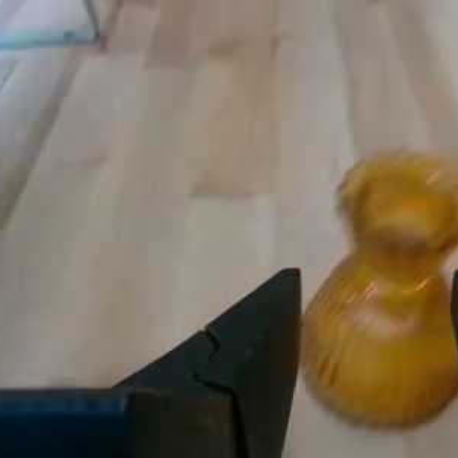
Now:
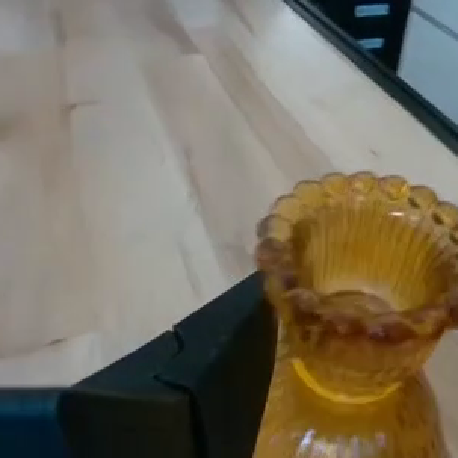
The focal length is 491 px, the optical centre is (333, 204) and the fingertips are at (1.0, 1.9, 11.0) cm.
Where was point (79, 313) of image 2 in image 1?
[263, 180]
